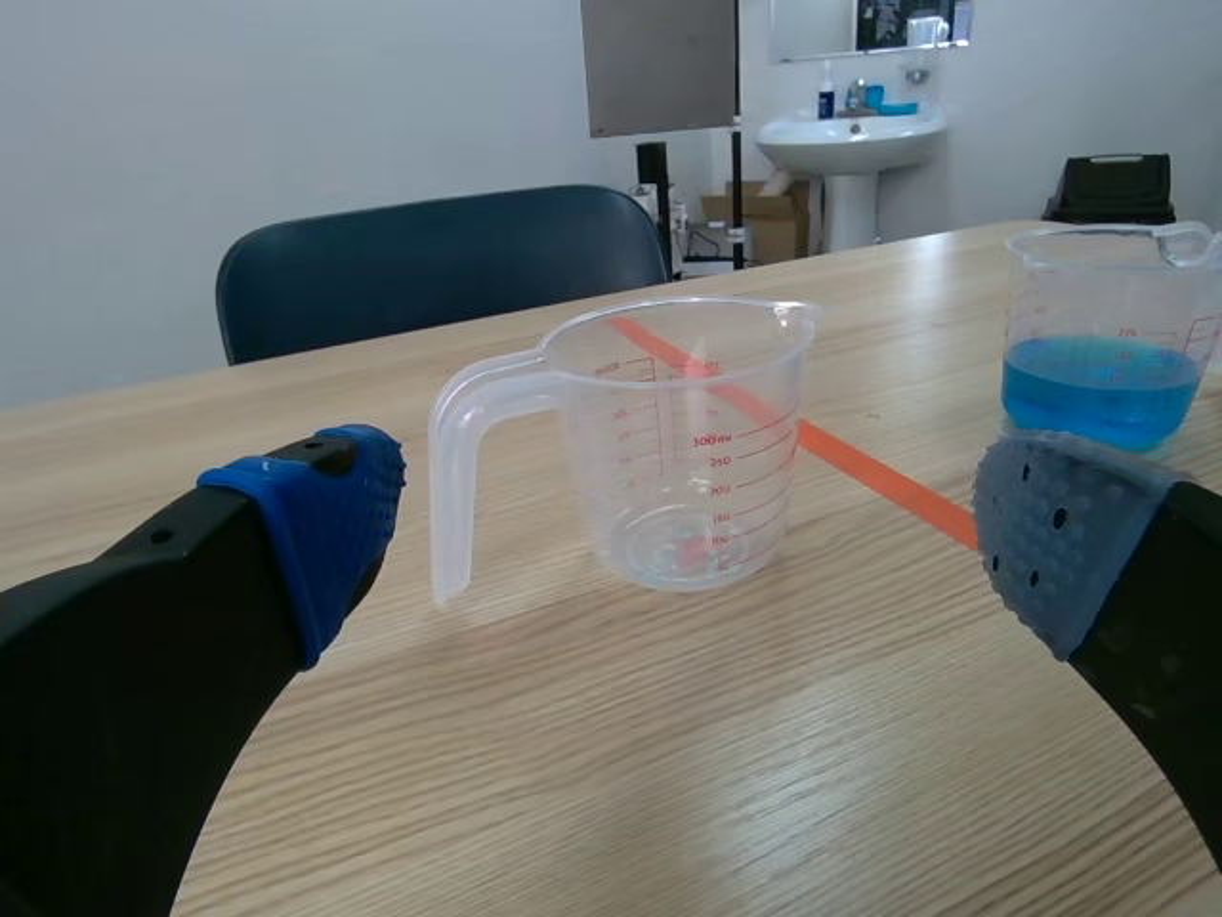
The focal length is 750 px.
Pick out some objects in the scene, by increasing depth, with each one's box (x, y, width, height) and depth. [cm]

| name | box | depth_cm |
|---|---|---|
| clear plastic measuring cup | [430, 298, 387, 304] | 22.8 |
| blue liquid measuring cup | [1002, 224, 220, 227] | 31.3 |
| orange tape strip | [609, 317, 369, 233] | 31.5 |
| dark blue chair | [216, 185, 452, 180] | 71.3 |
| white pedestal sink | [756, 103, 191, 147] | 232.5 |
| soap bottle | [817, 59, 17, 61] | 245.5 |
| metal faucet | [836, 78, 40, 40] | 246.0 |
| cardboard box | [703, 181, 107, 83] | 262.0 |

